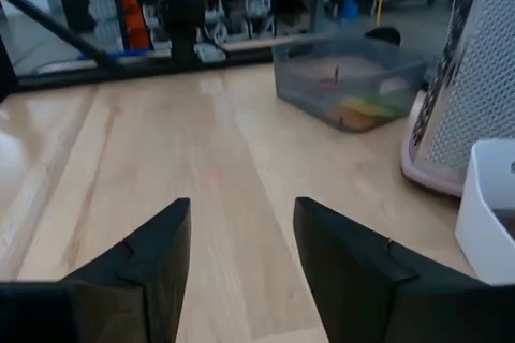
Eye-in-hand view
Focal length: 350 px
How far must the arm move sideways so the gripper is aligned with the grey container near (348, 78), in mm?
Right: 158 mm.
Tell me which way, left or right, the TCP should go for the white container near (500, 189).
Right.
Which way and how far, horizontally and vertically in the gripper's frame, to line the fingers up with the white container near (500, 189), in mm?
Right: 228 mm, down: 72 mm.
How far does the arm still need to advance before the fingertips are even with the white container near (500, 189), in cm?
15.9 cm.
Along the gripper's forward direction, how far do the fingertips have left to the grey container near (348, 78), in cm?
33.6 cm.
